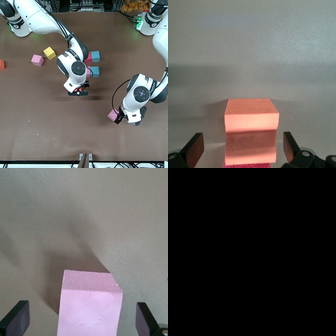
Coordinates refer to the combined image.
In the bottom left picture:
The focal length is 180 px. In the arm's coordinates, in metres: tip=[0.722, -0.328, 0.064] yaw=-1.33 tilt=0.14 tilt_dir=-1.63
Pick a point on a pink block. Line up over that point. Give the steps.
Pink block: pixel (90, 311)
Where the gripper would land: (82, 306)
Gap right in the picture ≈ 0.008 m
Gap up in the picture ≈ -0.006 m
Picture right, in the arm's axes = (cos(yaw), sin(yaw)) = (cos(-1.33), sin(-1.33)) = (0.238, -0.971)
Picture up, in the arm's axes = (-sin(yaw), cos(yaw)) = (0.971, 0.238)
Move = gap right × picture right + gap up × picture up = 0.008 × (0.238, -0.971) + (-0.006) × (0.971, 0.238) = (-0.004, -0.009) m
New position = tip + move = (0.722, -0.328) + (-0.004, -0.009) = (0.718, -0.337) m
Distance to move = √((-0.004)² + (-0.009)²) = 0.010 m
Lined up to begin with (within 0.02 m)? 0.010 < 0.02, so yes
